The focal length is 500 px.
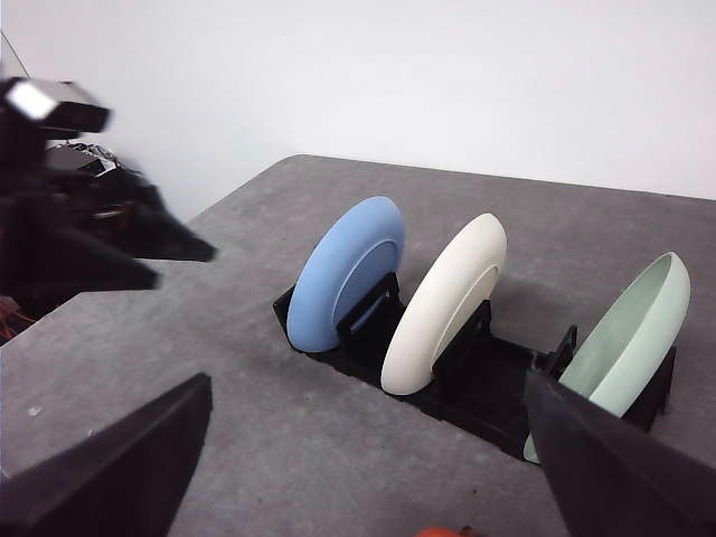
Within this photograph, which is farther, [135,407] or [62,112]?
[135,407]

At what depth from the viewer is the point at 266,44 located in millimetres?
1014

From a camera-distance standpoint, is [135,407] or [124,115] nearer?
[135,407]

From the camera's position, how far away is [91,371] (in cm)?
70.8

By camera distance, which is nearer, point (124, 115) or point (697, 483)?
point (697, 483)

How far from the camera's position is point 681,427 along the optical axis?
0.452m

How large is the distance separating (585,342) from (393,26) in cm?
59.6

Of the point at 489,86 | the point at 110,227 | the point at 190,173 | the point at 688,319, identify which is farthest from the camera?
the point at 190,173

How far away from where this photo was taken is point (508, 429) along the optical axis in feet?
1.548

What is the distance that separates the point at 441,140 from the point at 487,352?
0.474 metres

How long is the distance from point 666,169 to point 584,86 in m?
0.162

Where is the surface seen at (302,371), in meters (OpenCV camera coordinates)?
(-0.079, 0.128, 0.614)

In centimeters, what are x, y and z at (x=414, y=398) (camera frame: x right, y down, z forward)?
(4.9, 13.7, 52.7)

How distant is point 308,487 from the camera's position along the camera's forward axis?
1.603ft

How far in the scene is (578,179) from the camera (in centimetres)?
79.7

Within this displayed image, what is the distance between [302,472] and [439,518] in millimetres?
142

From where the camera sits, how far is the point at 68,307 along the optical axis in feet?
2.813

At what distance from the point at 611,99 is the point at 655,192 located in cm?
15.3

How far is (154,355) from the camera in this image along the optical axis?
0.704 m

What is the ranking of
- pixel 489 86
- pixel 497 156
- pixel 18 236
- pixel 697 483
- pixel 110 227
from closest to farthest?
pixel 697 483 → pixel 18 236 → pixel 110 227 → pixel 489 86 → pixel 497 156

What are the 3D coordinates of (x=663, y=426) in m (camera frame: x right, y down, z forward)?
(0.266, 0.144, 0.457)

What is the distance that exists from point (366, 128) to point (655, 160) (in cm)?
51.0

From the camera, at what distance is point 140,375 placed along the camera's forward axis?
2.223ft
